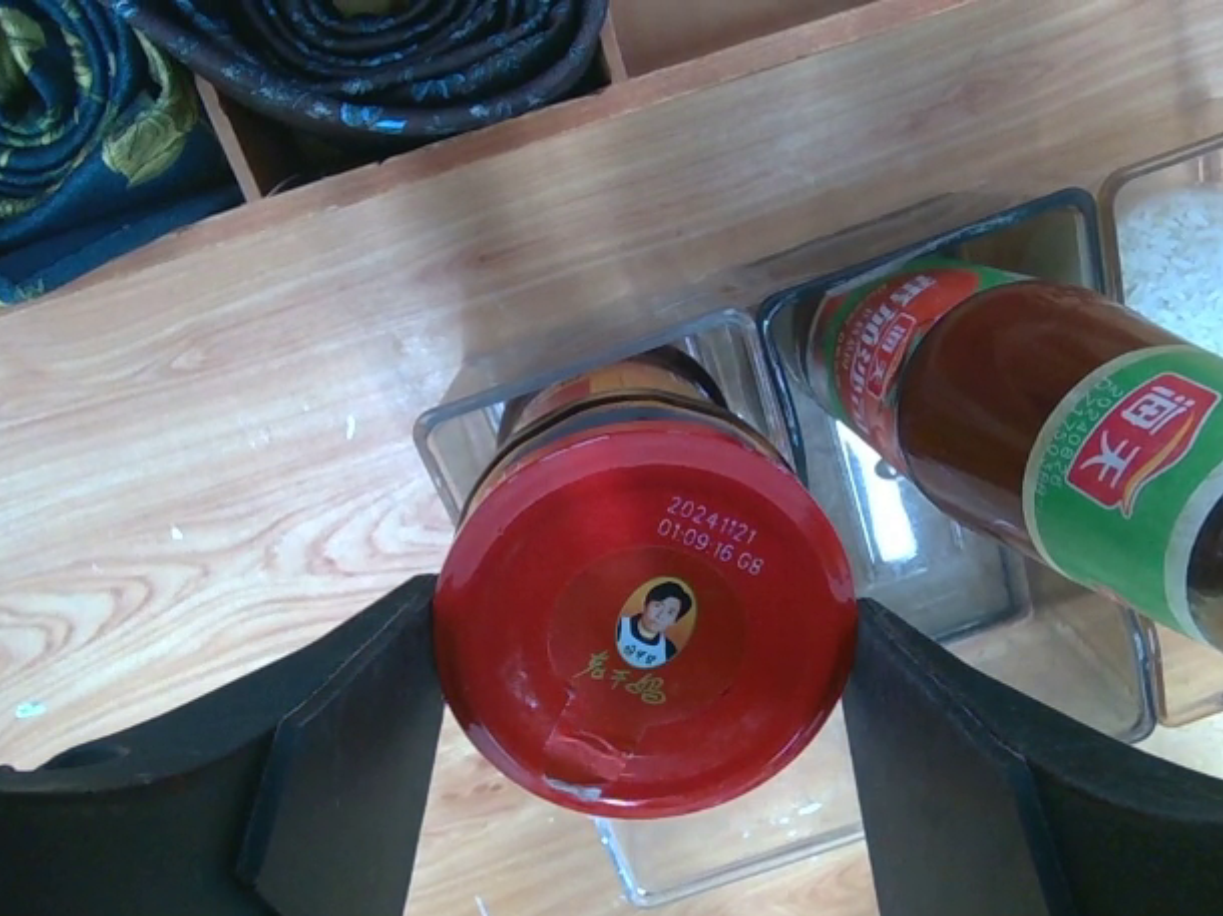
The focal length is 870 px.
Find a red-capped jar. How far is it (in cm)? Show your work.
Location: (648, 606)
Edges: (463, 725), (792, 476)
Size in the image = √((792 - 463)² + (725 - 476)²) = 413 px
Actual size ≈ 6.0 cm
Distance from the camera = focal length · actual size / size in the image = 870 · 6.0 / 413 = 12.6 cm
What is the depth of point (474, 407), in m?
0.198
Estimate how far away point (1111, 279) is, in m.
0.196
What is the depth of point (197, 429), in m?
0.251
